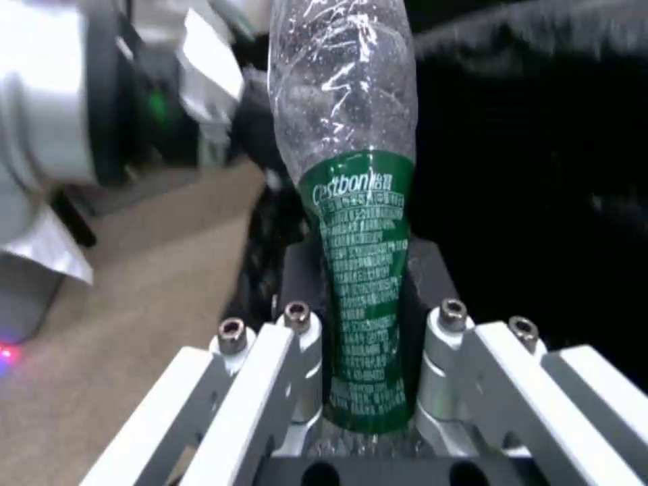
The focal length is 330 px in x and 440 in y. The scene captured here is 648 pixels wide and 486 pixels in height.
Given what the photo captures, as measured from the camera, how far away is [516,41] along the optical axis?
0.190m

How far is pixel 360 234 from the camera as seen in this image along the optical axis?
4.09 inches

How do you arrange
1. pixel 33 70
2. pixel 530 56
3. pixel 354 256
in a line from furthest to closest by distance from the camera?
pixel 530 56 → pixel 33 70 → pixel 354 256

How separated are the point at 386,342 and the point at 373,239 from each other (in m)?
0.025

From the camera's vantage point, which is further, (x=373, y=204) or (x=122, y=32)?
(x=122, y=32)

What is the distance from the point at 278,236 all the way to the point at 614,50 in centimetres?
18.9

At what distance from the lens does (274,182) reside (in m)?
0.200

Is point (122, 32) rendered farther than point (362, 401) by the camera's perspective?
Yes

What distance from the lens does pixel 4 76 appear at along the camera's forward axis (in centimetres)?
15.0

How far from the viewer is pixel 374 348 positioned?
0.340ft

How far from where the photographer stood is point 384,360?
104 millimetres

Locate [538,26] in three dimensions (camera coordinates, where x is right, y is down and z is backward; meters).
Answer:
(0.118, -0.090, -0.181)

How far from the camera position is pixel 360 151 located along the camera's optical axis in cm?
10.6

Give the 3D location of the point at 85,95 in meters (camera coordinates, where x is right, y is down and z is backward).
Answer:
(-0.118, -0.055, -0.161)

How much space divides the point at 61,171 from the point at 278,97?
13.1 cm

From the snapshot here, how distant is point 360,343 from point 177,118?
13.7 centimetres

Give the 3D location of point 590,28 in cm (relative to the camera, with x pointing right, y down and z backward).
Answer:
(13.4, -8.1, -16.5)

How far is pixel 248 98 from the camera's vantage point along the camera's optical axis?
183 millimetres

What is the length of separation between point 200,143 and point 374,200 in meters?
0.122

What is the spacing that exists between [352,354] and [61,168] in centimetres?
17.0

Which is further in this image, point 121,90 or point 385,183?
point 121,90

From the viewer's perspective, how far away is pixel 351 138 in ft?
0.351

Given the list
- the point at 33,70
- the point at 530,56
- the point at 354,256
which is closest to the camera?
the point at 354,256
